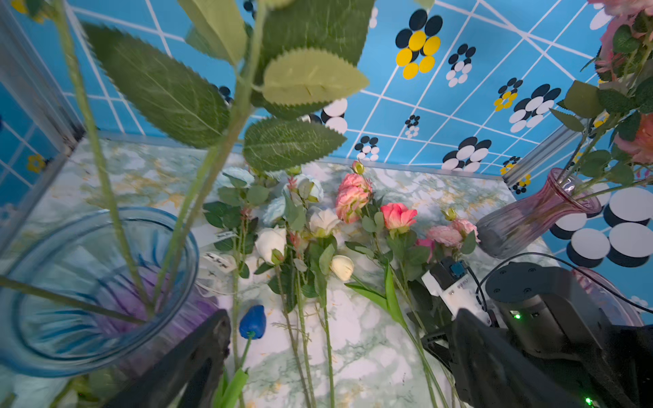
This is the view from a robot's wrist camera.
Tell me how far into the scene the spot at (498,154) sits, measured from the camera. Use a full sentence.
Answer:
Judging by eye, the spot at (498,154) is 0.750 meters from the camera.
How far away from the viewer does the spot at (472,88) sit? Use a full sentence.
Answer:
The distance between the lens and the spot at (472,88) is 0.543 meters.
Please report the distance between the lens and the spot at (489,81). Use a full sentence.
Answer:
Looking through the camera, the spot at (489,81) is about 0.534 meters away.
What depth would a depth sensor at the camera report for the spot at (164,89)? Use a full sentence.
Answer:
In camera coordinates, the spot at (164,89) has a depth of 0.096 meters.
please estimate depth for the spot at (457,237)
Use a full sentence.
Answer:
From the lens, the spot at (457,237) is about 0.492 meters away.
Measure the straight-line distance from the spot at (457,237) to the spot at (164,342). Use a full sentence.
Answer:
A straight line from the spot at (457,237) to the spot at (164,342) would be 0.520 meters long.
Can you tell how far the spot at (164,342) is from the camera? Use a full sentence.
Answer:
The distance between the lens and the spot at (164,342) is 0.270 meters.
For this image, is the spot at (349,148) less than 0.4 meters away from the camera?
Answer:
no
